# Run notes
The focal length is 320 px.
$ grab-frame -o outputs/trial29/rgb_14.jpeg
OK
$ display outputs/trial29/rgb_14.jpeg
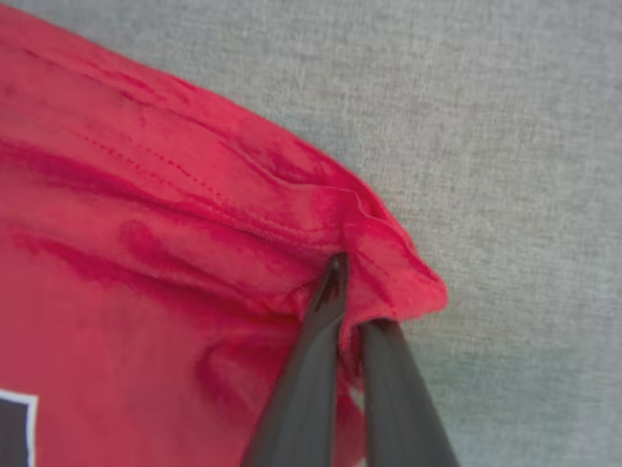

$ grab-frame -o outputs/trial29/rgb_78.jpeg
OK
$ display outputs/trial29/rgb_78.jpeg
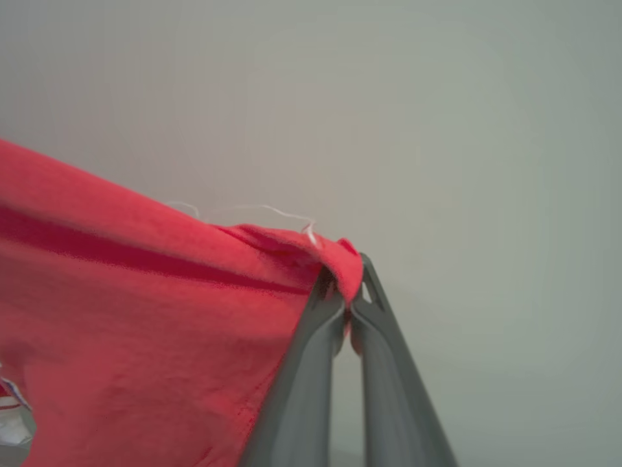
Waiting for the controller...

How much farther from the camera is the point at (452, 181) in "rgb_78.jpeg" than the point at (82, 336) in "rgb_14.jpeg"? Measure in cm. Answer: 7.5 centimetres
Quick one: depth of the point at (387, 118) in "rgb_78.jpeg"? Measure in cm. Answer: around 16.5 centimetres
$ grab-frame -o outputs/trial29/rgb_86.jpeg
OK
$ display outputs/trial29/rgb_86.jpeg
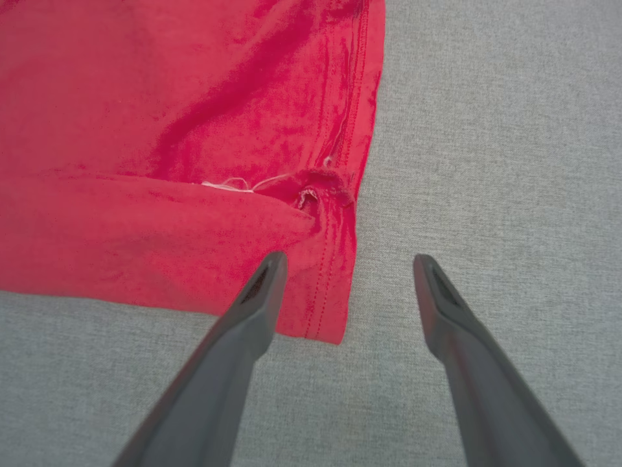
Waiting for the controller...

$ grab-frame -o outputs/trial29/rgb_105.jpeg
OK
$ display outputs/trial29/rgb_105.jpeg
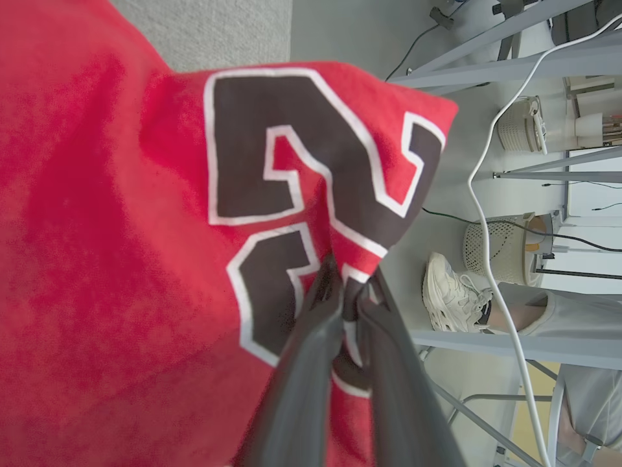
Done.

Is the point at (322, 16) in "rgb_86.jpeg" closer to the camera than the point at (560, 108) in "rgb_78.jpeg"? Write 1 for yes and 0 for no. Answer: 0
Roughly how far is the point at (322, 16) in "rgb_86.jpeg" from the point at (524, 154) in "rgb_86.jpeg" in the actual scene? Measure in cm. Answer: around 14.6 centimetres
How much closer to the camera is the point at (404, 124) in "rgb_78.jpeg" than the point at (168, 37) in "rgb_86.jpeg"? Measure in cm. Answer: 3.0 centimetres
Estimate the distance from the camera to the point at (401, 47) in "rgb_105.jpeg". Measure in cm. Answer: around 98.8 centimetres
